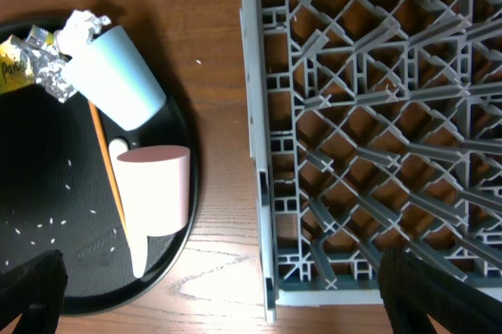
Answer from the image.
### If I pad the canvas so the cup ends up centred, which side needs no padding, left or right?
right

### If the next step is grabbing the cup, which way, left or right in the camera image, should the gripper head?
left

